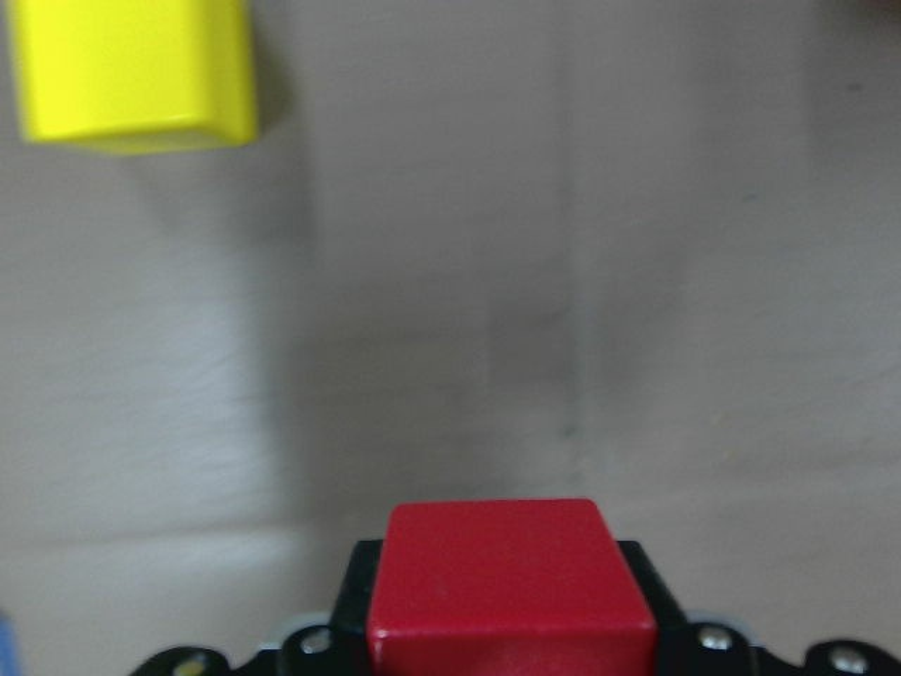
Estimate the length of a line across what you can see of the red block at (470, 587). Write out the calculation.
True size ≈ 4.7 cm
Edge pixels: (375, 587), (638, 587)
Apparent size = 638 - 375 = 263 px
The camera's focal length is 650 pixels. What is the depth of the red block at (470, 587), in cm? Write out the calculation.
Depth = focal length × true size / apparent size = 650 × 4.7 / 263 = 11.6 cm
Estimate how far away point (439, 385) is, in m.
0.24
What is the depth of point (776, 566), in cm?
25.3
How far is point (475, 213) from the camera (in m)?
0.23
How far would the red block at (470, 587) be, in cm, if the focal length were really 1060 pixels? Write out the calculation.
Depth = focal length × true size / apparent size = 1060 × 4.7 / 263 = 18.9 cm
